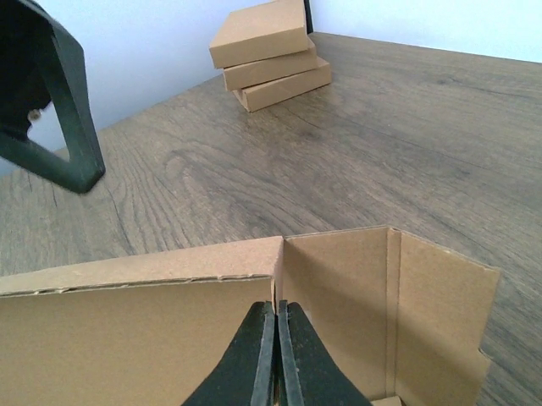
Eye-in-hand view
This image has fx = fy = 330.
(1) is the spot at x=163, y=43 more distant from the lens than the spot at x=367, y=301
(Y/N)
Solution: Y
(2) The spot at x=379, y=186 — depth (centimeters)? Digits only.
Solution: 30.7
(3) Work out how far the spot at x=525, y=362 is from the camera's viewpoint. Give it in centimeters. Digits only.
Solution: 17.8
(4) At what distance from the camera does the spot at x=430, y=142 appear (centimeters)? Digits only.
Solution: 33.9
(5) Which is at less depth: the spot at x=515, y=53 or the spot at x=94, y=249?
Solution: spot at x=94, y=249
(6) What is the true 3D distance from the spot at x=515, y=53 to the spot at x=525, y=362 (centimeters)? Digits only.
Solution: 45.4
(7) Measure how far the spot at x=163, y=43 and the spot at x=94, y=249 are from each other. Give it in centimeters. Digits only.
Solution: 46.2
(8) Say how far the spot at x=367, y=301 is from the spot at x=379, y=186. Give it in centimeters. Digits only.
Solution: 20.2
